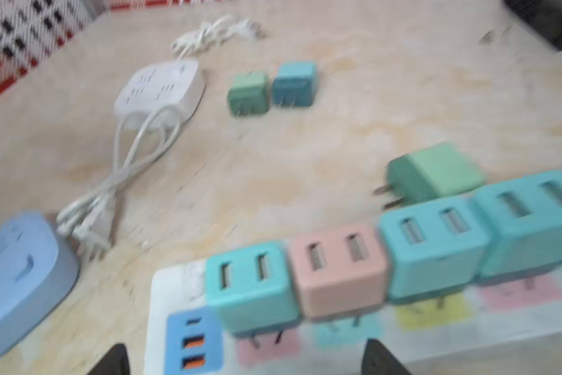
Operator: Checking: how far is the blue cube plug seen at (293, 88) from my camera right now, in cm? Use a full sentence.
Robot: The z-distance from the camera to the blue cube plug seen at (293, 88) is 32 centimetres.
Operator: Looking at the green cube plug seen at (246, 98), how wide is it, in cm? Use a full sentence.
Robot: The green cube plug seen at (246, 98) measures 4 centimetres across.
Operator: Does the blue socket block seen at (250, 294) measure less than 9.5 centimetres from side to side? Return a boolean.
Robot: true
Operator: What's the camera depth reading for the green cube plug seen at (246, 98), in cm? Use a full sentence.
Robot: The distance from the camera to the green cube plug seen at (246, 98) comes out to 33 centimetres.
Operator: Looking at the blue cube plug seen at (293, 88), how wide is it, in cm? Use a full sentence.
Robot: The real width of the blue cube plug seen at (293, 88) is roughly 5 centimetres.
